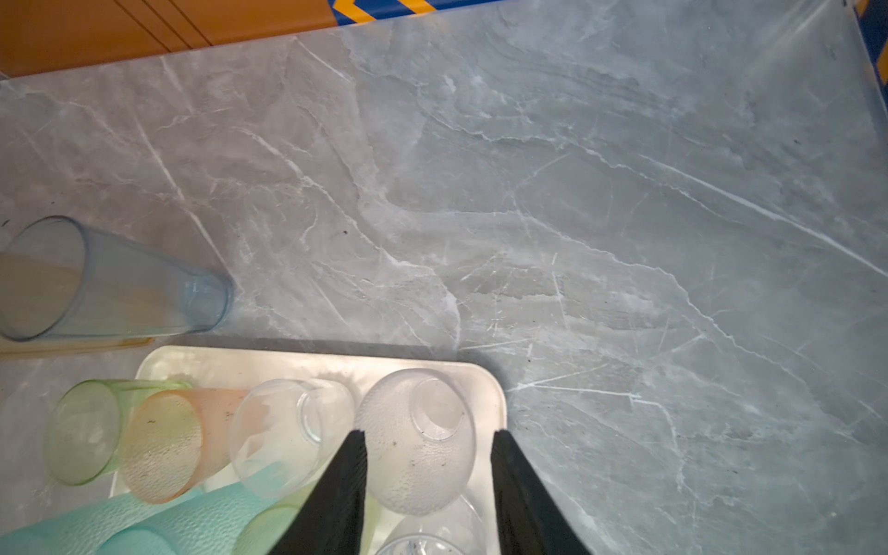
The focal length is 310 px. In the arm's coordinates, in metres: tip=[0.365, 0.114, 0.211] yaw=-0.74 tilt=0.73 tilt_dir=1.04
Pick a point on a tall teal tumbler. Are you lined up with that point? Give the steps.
Tall teal tumbler: at (84, 284)
Going straight down, the gripper lands at: (460, 397)
Gap right in the image ≈ -0.241 m
Gap up in the image ≈ 0.067 m
Image right, in the arm's axes = (cos(yaw), sin(yaw)) = (cos(-0.74), sin(-0.74)) = (0.738, -0.674)
Image up, in the arm's axes = (-sin(yaw), cos(yaw)) = (0.674, 0.738)
Move = gap right * image right + gap up * image up = -0.241 * (0.738, -0.674) + 0.067 * (0.674, 0.738) = (-0.133, 0.212) m
Goal = tip + move = (0.365, 0.114) + (-0.133, 0.212) = (0.232, 0.326) m
Distance to move = sqrt((-0.133)^2 + 0.212^2) = 0.250 m
Lined up (within 0.02 m)? 0.250 >= 0.02, so no
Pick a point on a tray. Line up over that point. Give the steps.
Tray: at (236, 368)
Going straight down, the gripper lands at: (460, 397)
Gap right in the image ≈ -0.239 m
Gap up in the image ≈ 0.010 m
Image right, in the arm's axes = (cos(yaw), sin(yaw)) = (cos(-0.74), sin(-0.74)) = (0.738, -0.674)
Image up, in the arm's axes = (-sin(yaw), cos(yaw)) = (0.674, 0.738)
Move = gap right * image right + gap up * image up = -0.239 * (0.738, -0.674) + 0.010 * (0.674, 0.738) = (-0.170, 0.168) m
Goal = tip + move = (0.365, 0.114) + (-0.170, 0.168) = (0.195, 0.282) m
Distance to move = sqrt((-0.170)^2 + 0.168^2) = 0.239 m
Lined up already (within 0.02 m)? 0.239 >= 0.02, so no
